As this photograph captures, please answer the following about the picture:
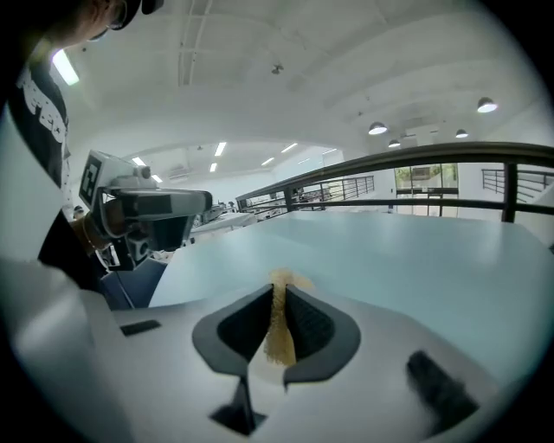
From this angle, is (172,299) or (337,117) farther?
(337,117)

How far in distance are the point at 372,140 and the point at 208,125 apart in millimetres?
7280

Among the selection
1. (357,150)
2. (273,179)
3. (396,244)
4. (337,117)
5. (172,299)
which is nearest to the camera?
(172,299)

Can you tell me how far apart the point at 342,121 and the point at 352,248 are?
5.50 meters

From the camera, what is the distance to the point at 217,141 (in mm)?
2136

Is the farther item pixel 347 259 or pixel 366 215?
pixel 366 215

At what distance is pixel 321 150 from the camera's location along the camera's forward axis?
5.11m

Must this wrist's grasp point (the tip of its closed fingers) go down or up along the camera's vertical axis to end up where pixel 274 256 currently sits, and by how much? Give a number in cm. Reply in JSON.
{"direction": "down", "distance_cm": 4.6}

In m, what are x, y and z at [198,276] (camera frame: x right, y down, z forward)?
(-0.213, 0.149, 0.295)

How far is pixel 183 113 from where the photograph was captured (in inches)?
62.16

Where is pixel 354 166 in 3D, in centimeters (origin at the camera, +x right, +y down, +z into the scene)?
(39.8, -28.4, 61.0)

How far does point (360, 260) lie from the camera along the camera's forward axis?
0.24 m

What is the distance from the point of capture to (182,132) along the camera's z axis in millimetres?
1671

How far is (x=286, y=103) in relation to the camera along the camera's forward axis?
2.62 meters

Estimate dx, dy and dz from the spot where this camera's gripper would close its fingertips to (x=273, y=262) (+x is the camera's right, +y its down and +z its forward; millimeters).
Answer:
(-7, 53, 206)

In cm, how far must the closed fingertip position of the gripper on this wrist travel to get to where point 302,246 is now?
27.7

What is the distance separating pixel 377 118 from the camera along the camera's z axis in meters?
3.61

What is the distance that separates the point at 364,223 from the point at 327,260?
0.27 m

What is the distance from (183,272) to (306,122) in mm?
4080

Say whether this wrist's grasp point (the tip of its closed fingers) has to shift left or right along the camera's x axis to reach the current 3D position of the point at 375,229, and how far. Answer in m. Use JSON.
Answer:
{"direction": "right", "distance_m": 0.313}

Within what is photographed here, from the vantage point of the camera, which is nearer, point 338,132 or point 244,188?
point 338,132

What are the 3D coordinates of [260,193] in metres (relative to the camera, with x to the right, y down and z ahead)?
(-0.257, -0.352, 1.699)

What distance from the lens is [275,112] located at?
2537 mm

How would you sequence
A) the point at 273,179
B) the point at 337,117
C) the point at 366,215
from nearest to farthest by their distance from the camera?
the point at 366,215 → the point at 337,117 → the point at 273,179

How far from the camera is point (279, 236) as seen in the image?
495mm

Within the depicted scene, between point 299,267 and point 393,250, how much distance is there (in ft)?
0.72

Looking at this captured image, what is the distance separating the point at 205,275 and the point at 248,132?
2857mm
